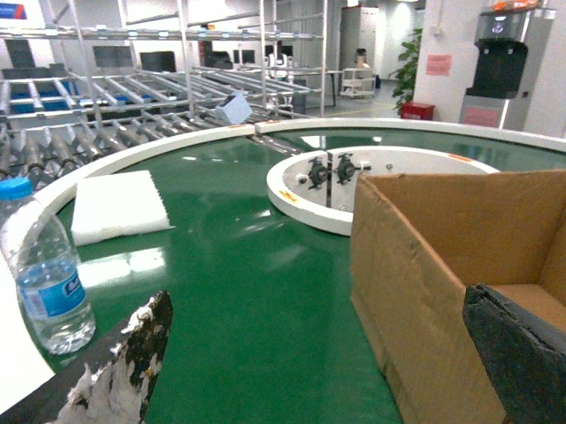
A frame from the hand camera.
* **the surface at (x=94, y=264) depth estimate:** 0.623 m
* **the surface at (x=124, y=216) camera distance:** 0.717 m
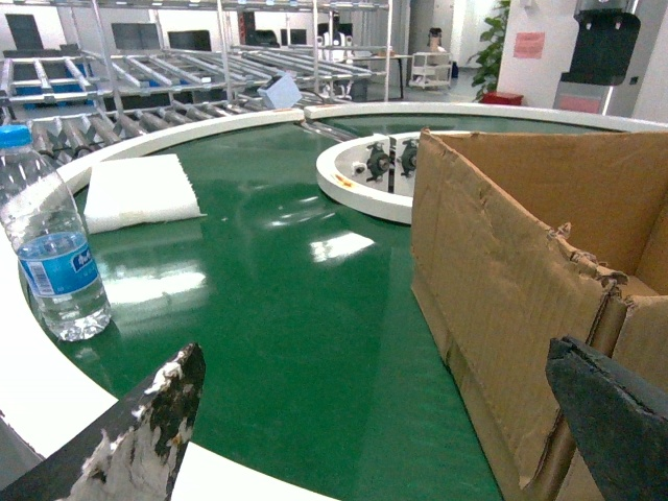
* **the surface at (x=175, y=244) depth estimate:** 0.651 m
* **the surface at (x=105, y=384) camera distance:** 0.392 m
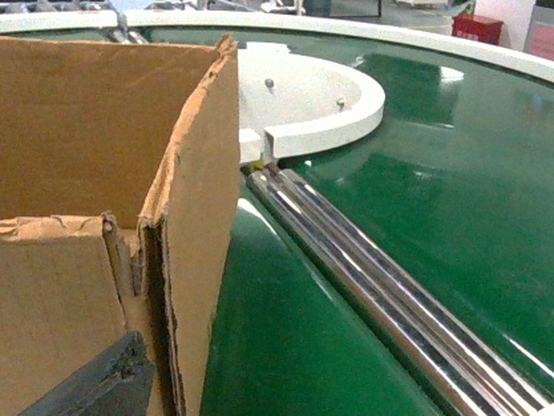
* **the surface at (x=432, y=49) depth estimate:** 1.490 m
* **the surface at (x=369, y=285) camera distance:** 0.511 m
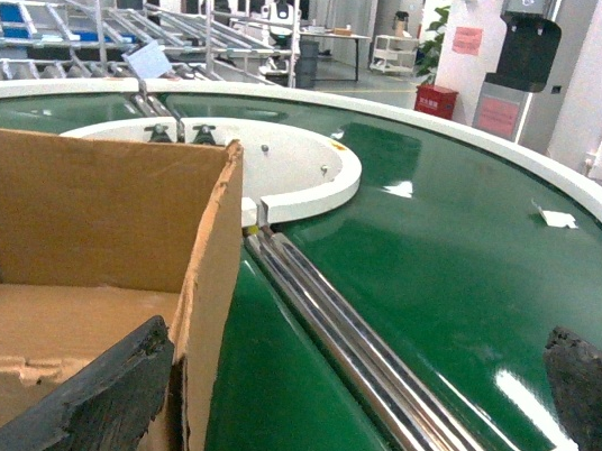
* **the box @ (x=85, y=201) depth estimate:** 0.483 m
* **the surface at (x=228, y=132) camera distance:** 1.196 m
